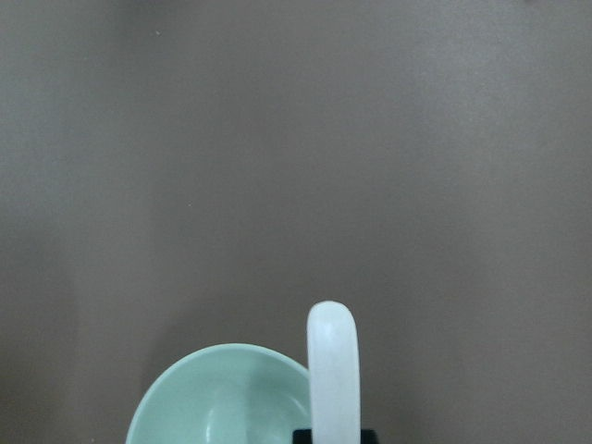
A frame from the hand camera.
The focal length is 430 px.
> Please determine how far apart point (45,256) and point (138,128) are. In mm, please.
Around 129 millimeters.
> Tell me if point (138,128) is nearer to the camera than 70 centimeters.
Yes.
